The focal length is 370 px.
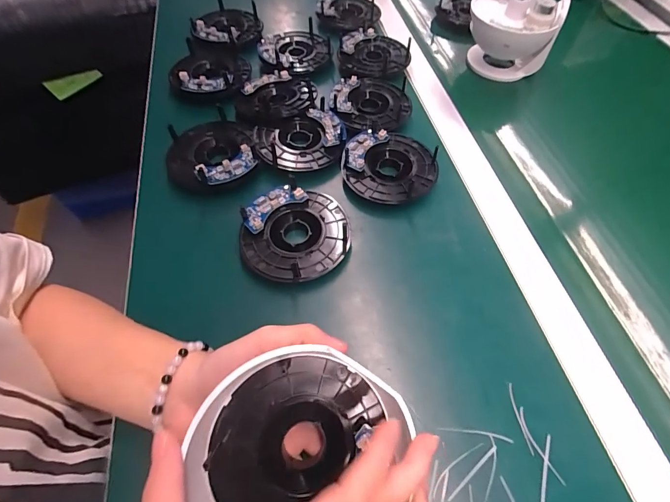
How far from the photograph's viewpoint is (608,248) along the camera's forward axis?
1.21 meters

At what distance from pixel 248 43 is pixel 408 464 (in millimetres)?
549

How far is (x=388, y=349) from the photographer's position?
306mm

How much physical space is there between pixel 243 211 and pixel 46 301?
0.527 ft

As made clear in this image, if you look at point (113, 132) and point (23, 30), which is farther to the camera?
point (113, 132)

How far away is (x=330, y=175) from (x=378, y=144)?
64 mm

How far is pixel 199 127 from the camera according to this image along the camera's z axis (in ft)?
1.39

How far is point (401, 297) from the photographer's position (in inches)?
12.78

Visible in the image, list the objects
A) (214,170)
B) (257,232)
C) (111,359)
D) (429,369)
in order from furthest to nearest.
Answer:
(214,170) > (257,232) > (429,369) > (111,359)

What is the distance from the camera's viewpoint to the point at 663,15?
69.5 centimetres

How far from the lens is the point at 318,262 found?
33.4 centimetres

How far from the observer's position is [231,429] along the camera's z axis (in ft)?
0.72

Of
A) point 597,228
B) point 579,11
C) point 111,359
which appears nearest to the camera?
point 111,359

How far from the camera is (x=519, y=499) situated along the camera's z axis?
25.1cm

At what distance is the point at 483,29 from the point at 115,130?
802mm

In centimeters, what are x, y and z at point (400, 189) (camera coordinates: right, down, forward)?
(6.9, -6.4, 37.3)

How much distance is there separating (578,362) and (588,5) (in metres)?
0.67

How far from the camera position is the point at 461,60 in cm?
59.4

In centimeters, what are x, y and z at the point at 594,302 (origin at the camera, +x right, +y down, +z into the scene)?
(25.1, 5.0, 34.2)

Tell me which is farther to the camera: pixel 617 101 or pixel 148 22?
pixel 617 101

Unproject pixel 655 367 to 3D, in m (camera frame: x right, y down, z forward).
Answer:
(0.266, 0.097, 0.293)

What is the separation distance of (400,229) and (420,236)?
0.02m

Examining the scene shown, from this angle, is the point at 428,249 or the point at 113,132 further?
the point at 113,132
